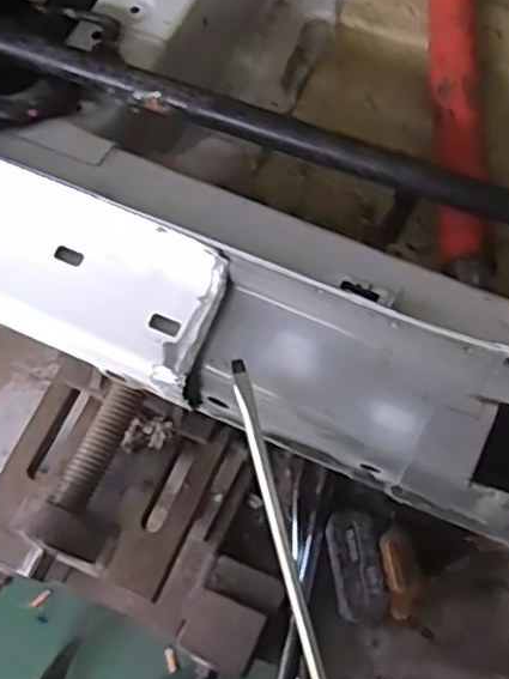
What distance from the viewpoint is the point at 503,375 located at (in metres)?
0.431

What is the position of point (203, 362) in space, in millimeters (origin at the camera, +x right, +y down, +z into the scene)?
(-31, 15, 462)

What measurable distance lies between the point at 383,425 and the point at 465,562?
43.6cm

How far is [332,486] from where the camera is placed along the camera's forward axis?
0.849 meters

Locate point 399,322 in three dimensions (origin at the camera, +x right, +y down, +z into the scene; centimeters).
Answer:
(8.3, -0.9, 42.0)

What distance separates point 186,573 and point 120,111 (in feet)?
1.671

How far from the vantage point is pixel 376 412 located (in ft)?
1.449

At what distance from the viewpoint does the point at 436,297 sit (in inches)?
18.01

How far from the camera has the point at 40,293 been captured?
494 millimetres

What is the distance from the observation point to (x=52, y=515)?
0.566 meters

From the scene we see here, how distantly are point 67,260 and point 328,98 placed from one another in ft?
1.038

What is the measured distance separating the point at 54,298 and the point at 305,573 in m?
0.481

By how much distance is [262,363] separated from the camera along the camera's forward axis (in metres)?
0.463

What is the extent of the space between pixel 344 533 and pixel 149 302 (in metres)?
0.418

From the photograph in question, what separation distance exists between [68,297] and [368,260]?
7.62 inches

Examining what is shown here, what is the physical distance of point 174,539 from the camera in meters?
0.621

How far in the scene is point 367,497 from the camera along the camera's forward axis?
2.848 feet

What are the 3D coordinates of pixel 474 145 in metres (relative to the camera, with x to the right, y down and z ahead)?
(0.176, -0.153, 0.594)
